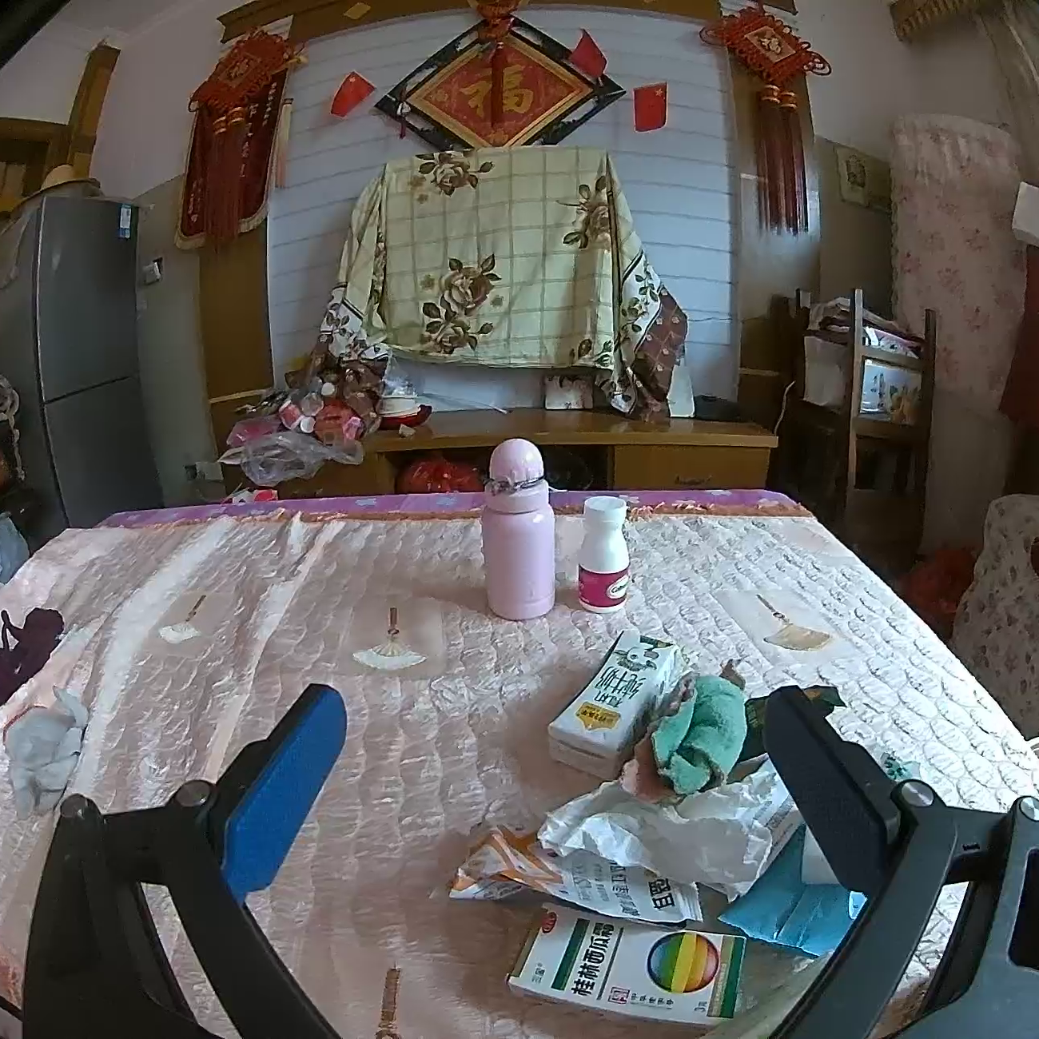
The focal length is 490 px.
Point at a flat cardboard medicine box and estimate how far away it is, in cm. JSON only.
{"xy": [627, 966], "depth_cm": 15.9}
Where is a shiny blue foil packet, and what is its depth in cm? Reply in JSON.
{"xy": [790, 903], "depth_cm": 18.4}
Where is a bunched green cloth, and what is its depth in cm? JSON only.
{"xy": [698, 740], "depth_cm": 26.8}
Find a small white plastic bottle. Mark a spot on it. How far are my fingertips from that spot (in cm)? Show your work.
Where the fingertips would meet: pixel (550, 676), depth ≈ 13.1 cm
Small white plastic bottle: pixel (603, 555), depth ≈ 46.0 cm
Ahead = object depth - fingertip depth = 46.0 - 13.1 = 32.9 cm
Right of the fingertips ≈ 4.9 cm
Down from the fingertips ≈ -2.9 cm
Distance = √(ahead² + right² + down²) = √(32.9² + 4.9² + (-2.9)²) = 33.4 cm
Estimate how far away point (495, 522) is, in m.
0.434
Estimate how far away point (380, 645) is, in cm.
43.4
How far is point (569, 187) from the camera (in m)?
1.259
